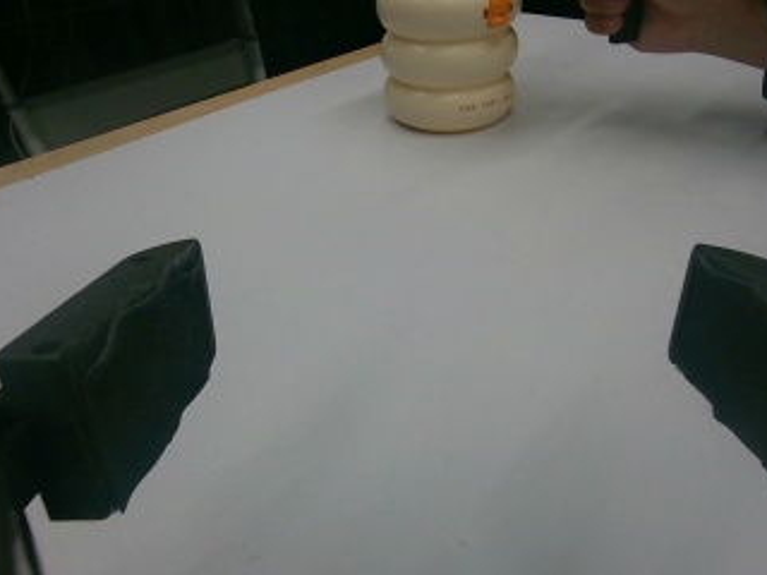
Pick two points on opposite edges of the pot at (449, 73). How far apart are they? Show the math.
Actual size: about 8.8 cm
Edge pixels: (387, 67), (509, 67)
Apparent size = 509 - 387 = 122 px
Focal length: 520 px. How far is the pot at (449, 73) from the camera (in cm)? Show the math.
Depth = focal length * actual size / apparent size = 520 * 8.8 / 122 = 37.5 cm
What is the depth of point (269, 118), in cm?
45.3
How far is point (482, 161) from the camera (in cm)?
36.0
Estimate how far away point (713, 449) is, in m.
0.176
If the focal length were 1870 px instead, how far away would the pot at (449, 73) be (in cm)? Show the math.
Depth = focal length * actual size / apparent size = 1870 * 8.8 / 122 = 134.9 cm
